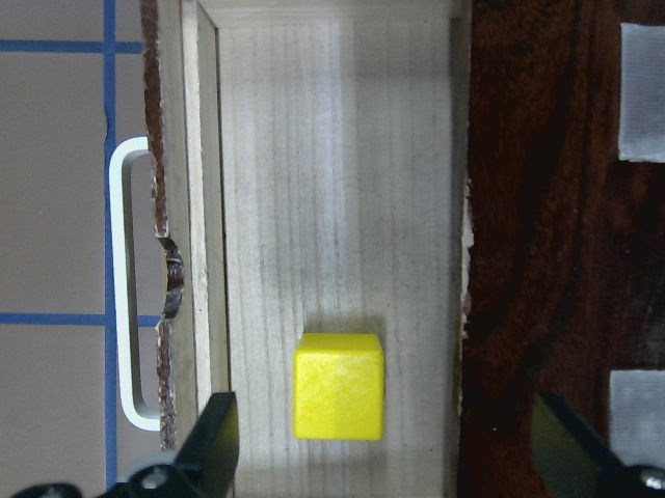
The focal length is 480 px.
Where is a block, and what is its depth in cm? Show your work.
Location: (338, 376)
Endpoints: (337, 439), (340, 334)
Apparent span = √((340 - 337)² + (439 - 334)²) = 105 px
Physical span ≈ 5.9 cm
Depth = focal length × physical span / apparent span = 480 × 5.9 / 105 = 27.0 cm
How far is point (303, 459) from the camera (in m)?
0.309
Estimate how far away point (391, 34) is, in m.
0.300
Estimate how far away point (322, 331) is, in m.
0.306
